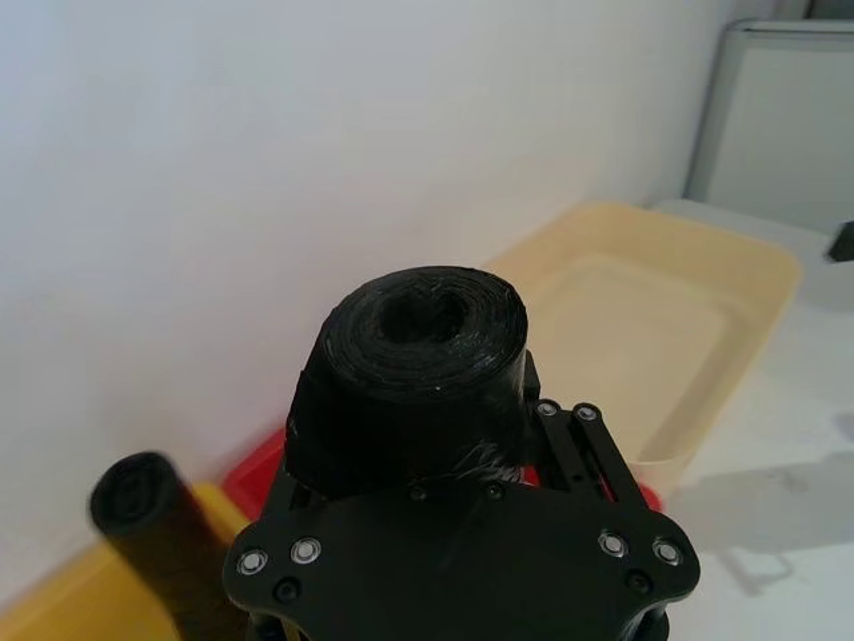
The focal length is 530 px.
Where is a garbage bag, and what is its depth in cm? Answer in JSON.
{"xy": [415, 362], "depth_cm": 11.9}
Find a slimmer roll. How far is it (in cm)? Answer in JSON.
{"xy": [151, 514], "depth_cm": 23.4}
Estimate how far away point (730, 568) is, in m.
0.386
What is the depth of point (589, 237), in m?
0.695
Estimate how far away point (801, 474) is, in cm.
45.7
